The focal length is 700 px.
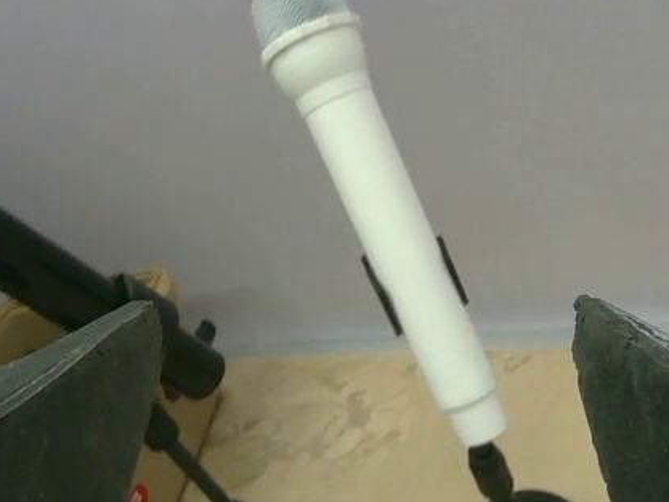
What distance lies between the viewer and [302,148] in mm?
639

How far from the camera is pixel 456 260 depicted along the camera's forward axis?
0.68 meters

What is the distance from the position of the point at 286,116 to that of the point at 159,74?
0.396ft

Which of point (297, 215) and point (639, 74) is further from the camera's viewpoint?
point (297, 215)

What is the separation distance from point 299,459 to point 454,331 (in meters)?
0.43

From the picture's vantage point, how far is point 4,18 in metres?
0.64

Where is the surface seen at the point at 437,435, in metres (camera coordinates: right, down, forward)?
(0.097, 0.173, 0.655)

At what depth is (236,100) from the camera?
0.62m

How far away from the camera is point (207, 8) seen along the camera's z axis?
0.56 meters

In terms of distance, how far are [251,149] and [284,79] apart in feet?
1.15

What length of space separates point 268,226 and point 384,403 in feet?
0.71

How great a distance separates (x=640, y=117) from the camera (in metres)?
0.52

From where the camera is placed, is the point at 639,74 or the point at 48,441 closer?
the point at 48,441

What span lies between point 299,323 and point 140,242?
204 mm

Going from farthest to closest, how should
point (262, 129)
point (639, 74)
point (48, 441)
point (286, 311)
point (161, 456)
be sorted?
point (286, 311) > point (161, 456) > point (262, 129) > point (639, 74) > point (48, 441)

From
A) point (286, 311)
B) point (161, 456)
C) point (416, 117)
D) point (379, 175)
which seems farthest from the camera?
point (286, 311)

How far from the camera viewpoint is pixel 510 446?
0.61m

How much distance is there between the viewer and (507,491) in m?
0.46

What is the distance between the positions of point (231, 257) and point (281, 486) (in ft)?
0.82

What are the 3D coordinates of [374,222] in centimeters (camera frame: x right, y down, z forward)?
(1.8, -1.3, 31.4)

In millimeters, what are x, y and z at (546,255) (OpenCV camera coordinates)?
(198, 4, 642)

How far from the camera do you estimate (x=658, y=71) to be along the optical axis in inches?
19.21

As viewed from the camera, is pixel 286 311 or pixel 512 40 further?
pixel 286 311
